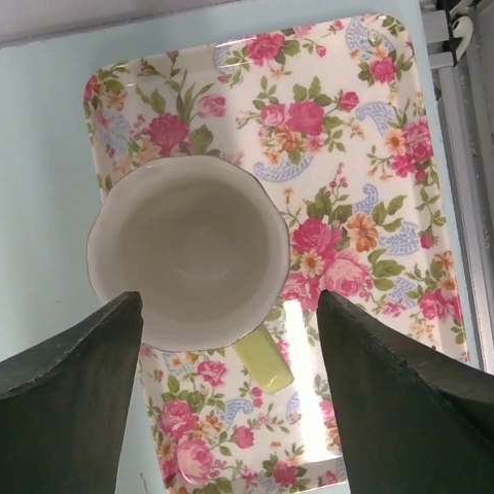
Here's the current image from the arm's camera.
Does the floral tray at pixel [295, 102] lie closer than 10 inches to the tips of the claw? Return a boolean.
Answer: true
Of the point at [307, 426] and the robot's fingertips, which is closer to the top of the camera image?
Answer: the robot's fingertips
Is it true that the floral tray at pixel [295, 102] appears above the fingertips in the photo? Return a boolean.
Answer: true
